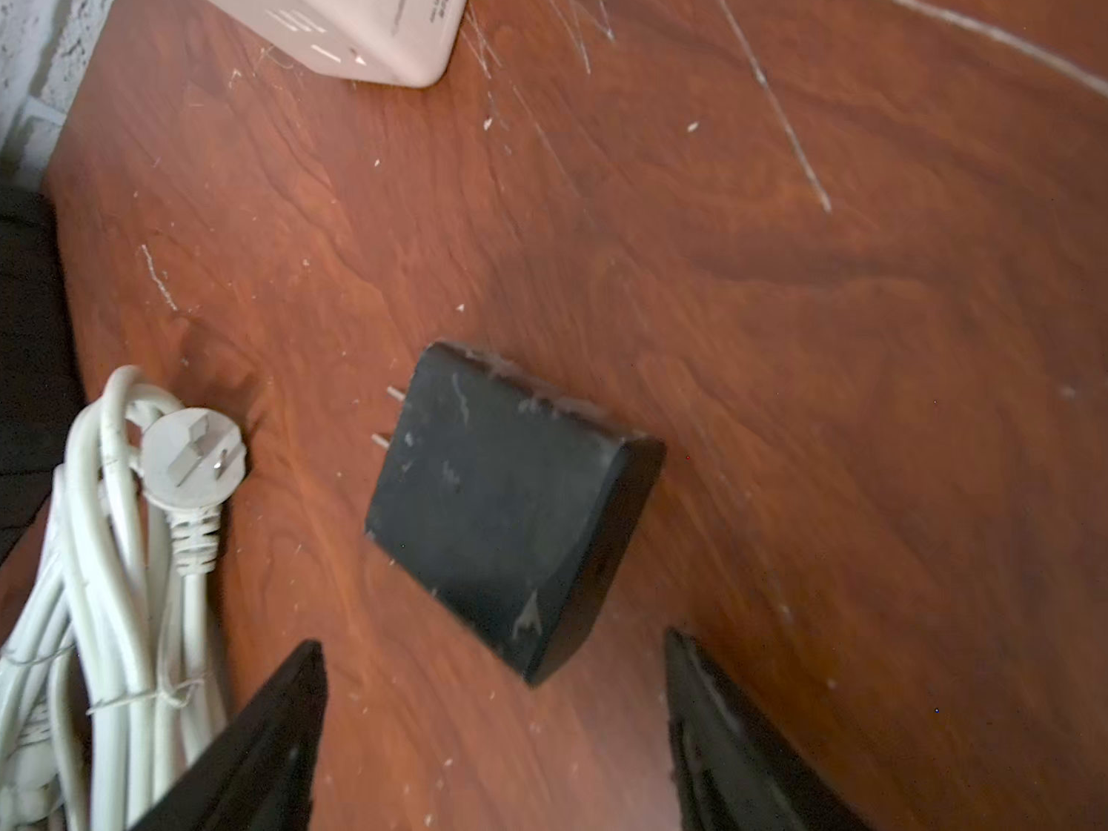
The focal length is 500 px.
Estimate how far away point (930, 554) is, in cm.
8.0
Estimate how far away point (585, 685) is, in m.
0.109
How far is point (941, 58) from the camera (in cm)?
8.4
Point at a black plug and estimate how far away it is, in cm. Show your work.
Pixel: (506, 502)
Opposite edges: (453, 615), (551, 388)
Apparent size = √((551 - 453)² + (615 - 388)²) = 247 px
Actual size ≈ 4.7 cm
Distance = focal length · actual size / apparent size = 500 · 4.7 / 247 = 9.5 cm
